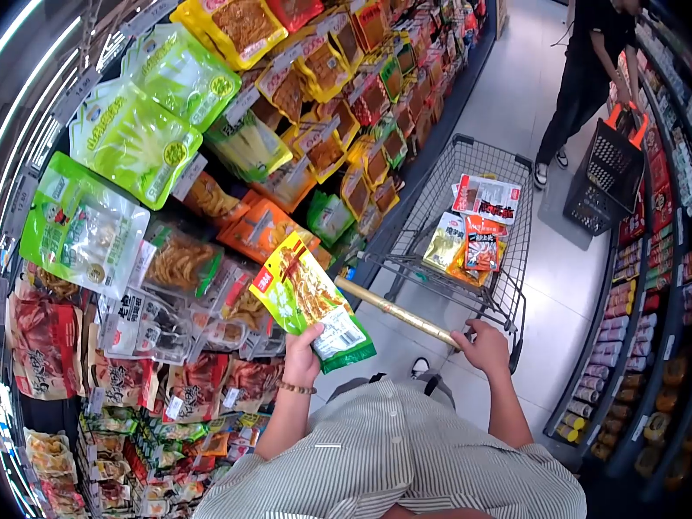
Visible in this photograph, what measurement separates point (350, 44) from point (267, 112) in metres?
0.419

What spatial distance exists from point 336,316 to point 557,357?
155.8cm

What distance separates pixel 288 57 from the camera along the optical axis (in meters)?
0.502

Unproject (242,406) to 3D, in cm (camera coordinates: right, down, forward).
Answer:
(-51.5, 73.1, 110.7)

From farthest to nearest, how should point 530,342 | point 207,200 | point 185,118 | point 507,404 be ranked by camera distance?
point 530,342 → point 207,200 → point 185,118 → point 507,404

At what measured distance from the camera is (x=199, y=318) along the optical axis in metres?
0.804

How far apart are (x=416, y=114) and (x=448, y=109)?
651mm

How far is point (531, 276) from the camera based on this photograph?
4.350 feet

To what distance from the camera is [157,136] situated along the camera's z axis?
38.9 centimetres

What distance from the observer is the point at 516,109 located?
1.689 metres

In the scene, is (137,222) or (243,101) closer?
(137,222)

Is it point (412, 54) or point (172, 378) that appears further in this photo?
point (412, 54)

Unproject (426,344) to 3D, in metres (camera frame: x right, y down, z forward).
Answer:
(0.468, 0.487, 1.434)

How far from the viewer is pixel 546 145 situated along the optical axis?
3.931 ft

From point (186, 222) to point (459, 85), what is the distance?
227.0cm

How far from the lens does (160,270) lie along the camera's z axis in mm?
577

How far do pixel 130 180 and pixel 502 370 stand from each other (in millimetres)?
832

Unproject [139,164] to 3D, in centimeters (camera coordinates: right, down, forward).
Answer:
(-40.1, -18.6, 37.8)

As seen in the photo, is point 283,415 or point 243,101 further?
point 243,101

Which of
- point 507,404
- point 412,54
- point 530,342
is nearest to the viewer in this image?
point 507,404

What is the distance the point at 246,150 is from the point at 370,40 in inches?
27.61

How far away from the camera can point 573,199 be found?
3.929 feet

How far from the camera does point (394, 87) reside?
1.070 metres
